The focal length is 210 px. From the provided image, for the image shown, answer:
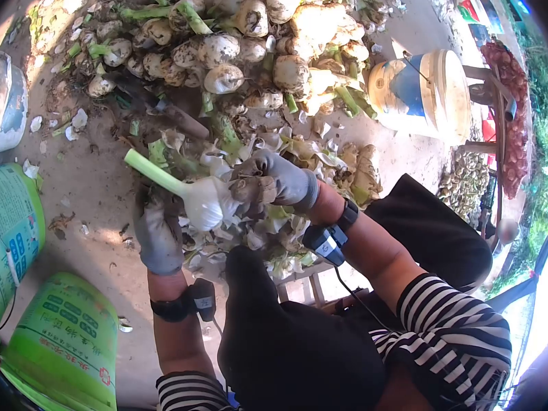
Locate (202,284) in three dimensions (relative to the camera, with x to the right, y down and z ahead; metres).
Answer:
(-0.102, 0.116, 0.277)

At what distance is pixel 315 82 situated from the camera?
328 mm

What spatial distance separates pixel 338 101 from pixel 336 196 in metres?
0.271

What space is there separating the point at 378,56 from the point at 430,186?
0.689 metres

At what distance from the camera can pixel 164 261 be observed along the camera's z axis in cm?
23.9

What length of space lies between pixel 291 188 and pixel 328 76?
0.247 m

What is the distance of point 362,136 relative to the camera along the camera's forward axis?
21.67 inches

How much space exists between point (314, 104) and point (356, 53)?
0.578 feet

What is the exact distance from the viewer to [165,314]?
247mm

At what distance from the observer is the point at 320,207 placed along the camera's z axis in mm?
283

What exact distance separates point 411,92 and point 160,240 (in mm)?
592

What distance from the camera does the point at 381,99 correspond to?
478mm

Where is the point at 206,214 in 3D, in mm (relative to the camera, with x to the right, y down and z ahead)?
(-77, 10, 231)

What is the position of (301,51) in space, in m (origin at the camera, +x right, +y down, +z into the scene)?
(0.044, -0.232, 0.255)

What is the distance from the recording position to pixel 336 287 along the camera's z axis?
72.6 cm

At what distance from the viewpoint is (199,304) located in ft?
0.879

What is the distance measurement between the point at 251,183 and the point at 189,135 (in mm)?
220

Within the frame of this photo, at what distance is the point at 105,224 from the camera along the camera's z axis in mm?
350
